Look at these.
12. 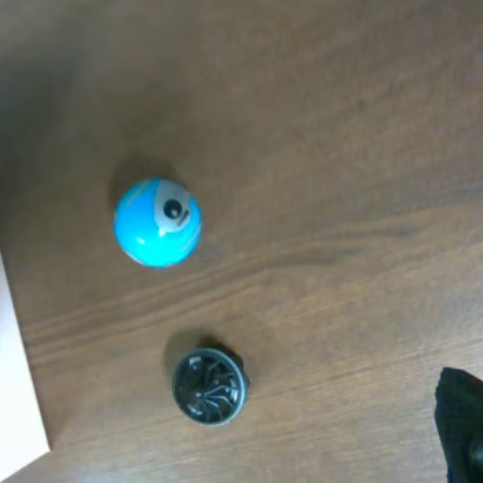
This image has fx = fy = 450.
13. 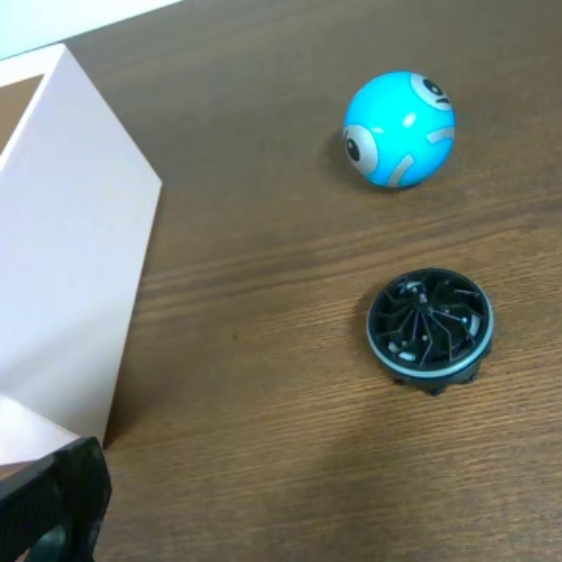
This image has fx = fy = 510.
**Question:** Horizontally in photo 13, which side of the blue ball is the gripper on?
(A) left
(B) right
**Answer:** (A) left

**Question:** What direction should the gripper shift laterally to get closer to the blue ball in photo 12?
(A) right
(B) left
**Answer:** (B) left

